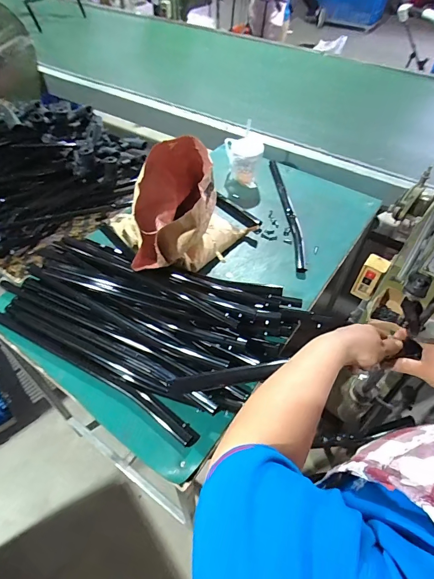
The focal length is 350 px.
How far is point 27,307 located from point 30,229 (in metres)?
0.306

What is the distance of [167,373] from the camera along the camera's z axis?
2.206 feet

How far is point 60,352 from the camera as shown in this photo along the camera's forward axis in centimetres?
72.5

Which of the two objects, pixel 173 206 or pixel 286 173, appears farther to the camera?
pixel 286 173

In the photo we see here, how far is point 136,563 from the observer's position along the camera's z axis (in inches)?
44.92

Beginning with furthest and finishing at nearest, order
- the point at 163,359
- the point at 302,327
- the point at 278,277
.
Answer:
the point at 278,277, the point at 302,327, the point at 163,359

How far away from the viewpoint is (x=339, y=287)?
1837 millimetres

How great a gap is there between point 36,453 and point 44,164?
44.04 inches

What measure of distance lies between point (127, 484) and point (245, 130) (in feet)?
4.567

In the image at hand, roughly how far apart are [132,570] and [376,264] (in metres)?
1.195

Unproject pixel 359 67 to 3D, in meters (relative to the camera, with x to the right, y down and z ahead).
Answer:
(0.787, -1.229, 1.944)

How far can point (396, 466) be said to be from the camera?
232 mm

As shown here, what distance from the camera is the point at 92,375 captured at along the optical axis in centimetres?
69.8

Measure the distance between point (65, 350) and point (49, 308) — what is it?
109 mm

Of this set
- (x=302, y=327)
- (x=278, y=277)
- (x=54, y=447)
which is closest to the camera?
(x=302, y=327)

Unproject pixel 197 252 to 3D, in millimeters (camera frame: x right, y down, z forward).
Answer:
(-48, -92, 869)

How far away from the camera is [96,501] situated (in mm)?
1226

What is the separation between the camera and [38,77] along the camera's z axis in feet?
5.495

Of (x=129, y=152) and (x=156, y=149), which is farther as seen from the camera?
(x=129, y=152)

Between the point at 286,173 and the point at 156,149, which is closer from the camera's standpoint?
the point at 156,149

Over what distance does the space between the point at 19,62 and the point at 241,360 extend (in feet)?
5.767

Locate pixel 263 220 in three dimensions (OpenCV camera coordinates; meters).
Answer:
(0.137, -0.203, 1.029)

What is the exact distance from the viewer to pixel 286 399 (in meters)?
0.359
